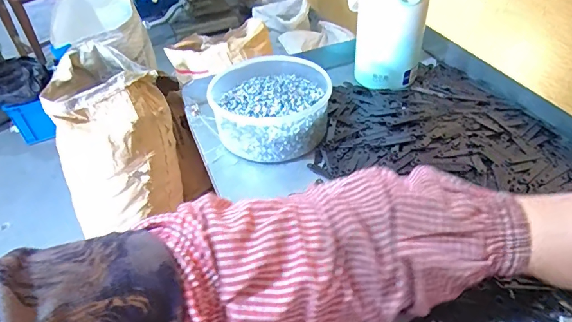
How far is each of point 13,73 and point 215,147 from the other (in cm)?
182.2

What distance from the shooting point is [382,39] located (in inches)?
22.00

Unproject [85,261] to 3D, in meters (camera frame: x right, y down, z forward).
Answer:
(-0.107, 0.053, 0.220)

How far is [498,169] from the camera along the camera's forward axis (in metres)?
0.432

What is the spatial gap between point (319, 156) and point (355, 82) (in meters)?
0.175

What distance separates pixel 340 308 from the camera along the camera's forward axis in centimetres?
27.4

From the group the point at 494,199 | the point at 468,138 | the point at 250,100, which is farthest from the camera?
the point at 250,100

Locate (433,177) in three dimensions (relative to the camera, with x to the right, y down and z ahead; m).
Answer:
(0.108, 0.012, 0.302)

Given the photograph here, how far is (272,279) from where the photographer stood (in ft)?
0.866

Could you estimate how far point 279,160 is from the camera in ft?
1.623

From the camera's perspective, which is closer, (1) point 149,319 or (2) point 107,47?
(1) point 149,319

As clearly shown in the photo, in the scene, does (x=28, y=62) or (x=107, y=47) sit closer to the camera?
(x=107, y=47)

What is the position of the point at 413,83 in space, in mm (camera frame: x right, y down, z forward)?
(184, -112, 596)

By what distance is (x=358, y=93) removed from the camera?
59.0cm

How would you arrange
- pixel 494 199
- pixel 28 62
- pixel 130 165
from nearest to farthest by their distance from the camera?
1. pixel 494 199
2. pixel 130 165
3. pixel 28 62

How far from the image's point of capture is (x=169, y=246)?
0.853ft

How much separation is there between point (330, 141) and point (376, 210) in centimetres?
23.8

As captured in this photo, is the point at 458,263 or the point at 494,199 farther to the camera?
the point at 494,199

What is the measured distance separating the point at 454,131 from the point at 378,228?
263mm

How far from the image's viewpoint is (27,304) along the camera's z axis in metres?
0.190

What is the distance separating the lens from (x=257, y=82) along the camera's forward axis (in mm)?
558

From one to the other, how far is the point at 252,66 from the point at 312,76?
0.287ft

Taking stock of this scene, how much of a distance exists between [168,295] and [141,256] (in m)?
0.027
